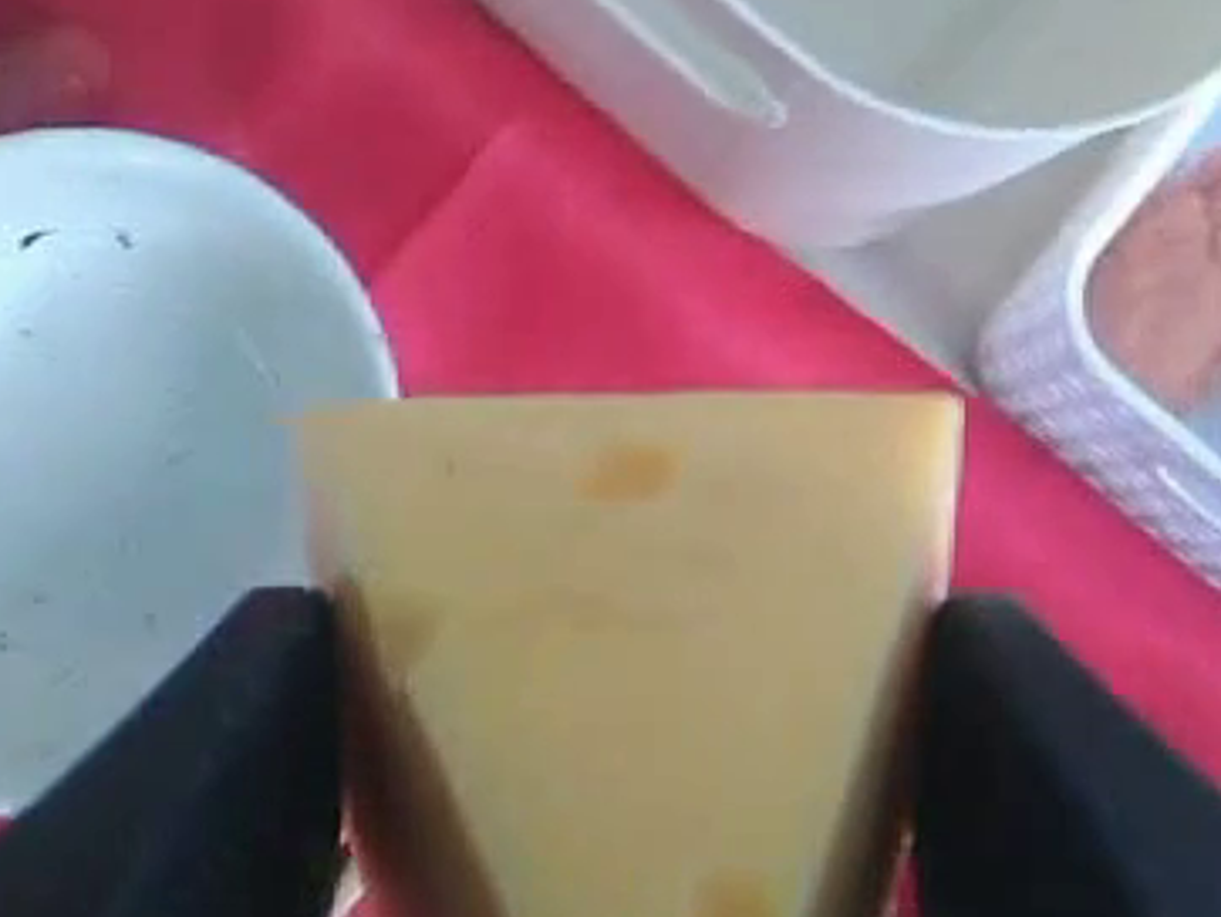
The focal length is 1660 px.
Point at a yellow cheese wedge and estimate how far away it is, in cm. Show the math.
Pixel: (639, 611)
Endpoints: (352, 760), (895, 760)
Apparent size = 895 - 352 = 543 px
Physical size: about 3.5 cm
Distance from the camera = focal length * physical size / apparent size = 1660 * 3.5 / 543 = 10.7 cm
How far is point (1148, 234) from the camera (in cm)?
38.2
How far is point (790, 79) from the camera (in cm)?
27.0
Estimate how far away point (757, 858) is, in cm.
9.3
